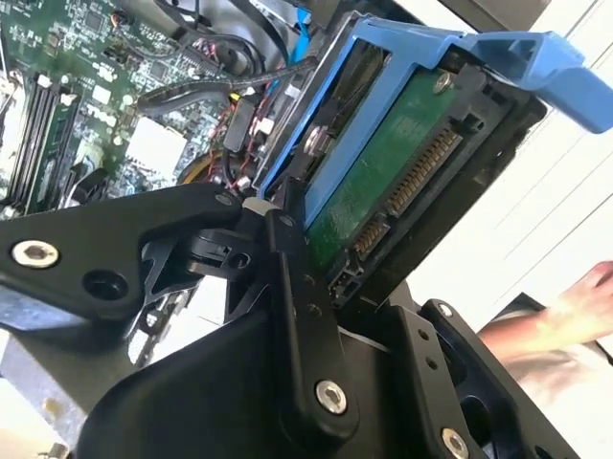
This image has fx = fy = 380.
How far from the camera would you say point <266, 418> is? In mm, please. Just the number. Answer: 63
Relative to the camera, is point <203, 188> nearer than point <80, 230>? Answer: No.
Point <224, 382> vs point <584, 144>: is the first one nearer the camera? Answer: Yes.
Going by depth from the camera, is point <80, 24> the nearer one relative to point <549, 92>? Answer: No.
Find the real distance, not the image one, between point <549, 92> and point <584, 144>. In mm, please. Just the number. Answer: 373
